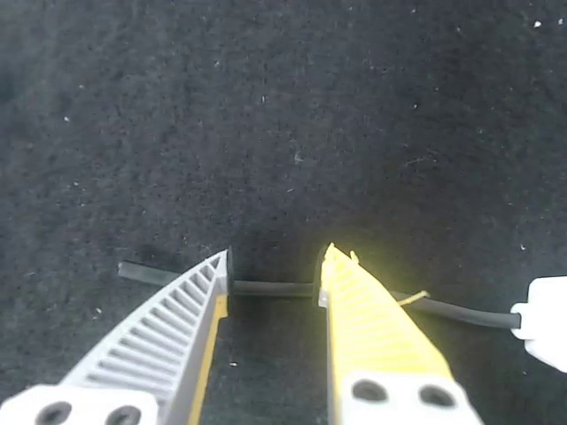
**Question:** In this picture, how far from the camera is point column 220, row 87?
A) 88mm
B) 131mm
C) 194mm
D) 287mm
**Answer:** B)

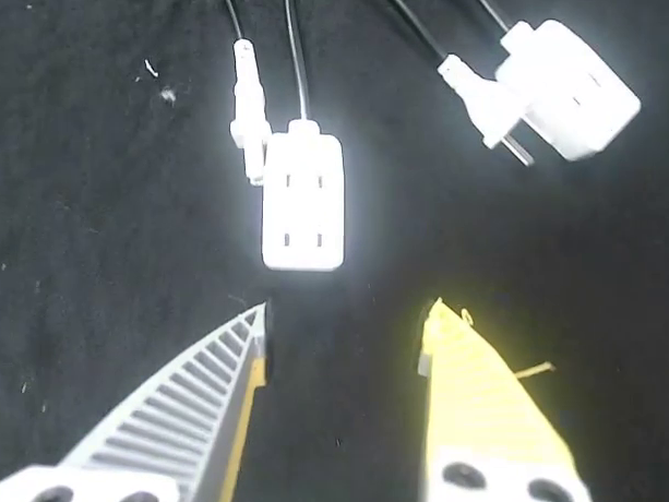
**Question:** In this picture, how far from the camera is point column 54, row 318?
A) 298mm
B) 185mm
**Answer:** B)

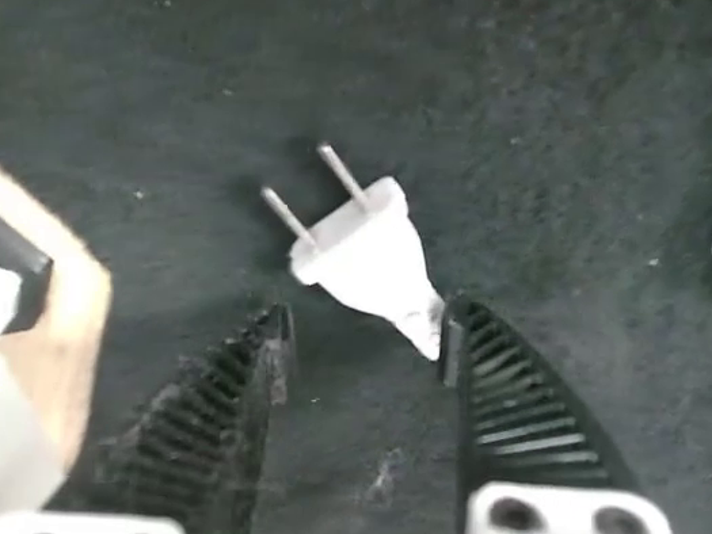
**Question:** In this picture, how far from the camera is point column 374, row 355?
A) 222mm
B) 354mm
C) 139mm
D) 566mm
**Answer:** C)

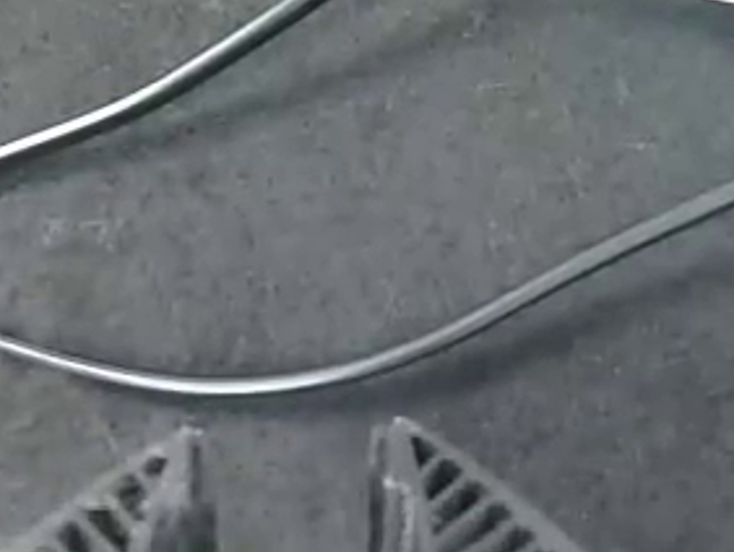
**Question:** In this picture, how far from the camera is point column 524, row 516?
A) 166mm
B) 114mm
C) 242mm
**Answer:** B)

